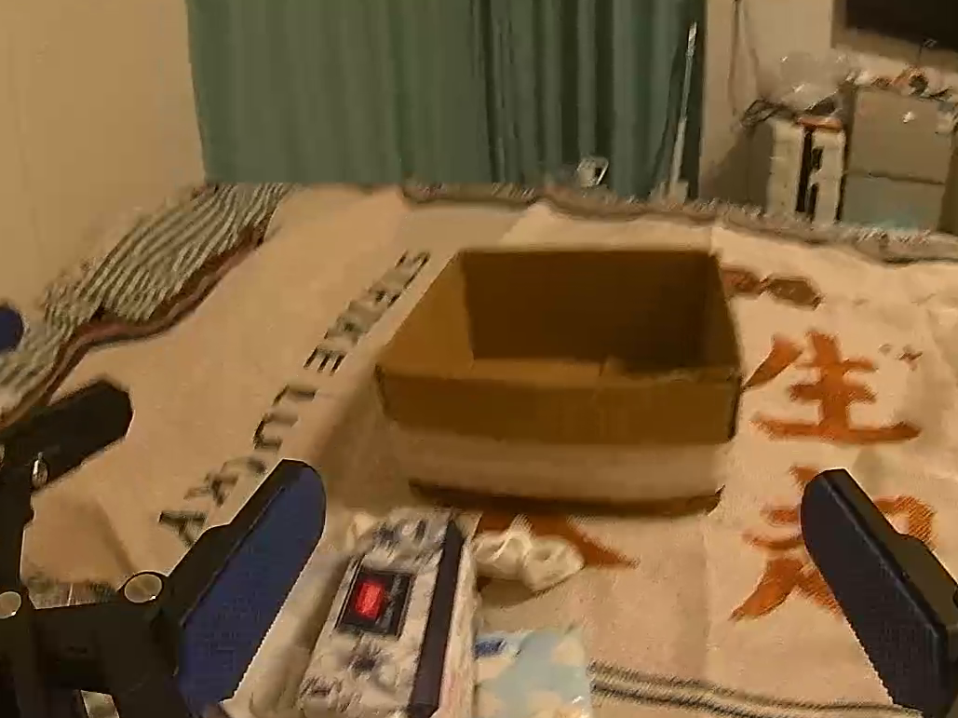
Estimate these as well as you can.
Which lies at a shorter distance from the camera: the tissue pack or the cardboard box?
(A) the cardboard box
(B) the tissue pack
(B) the tissue pack
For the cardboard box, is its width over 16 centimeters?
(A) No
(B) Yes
(B) Yes
